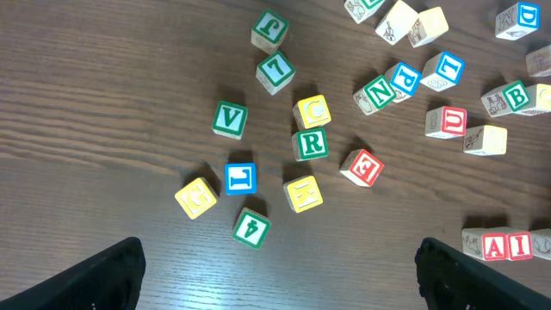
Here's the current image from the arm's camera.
From the image, the width of the cube at (195,196) is estimated at 33mm.
Measured from the camera, the cube at (195,196) is 271mm away.
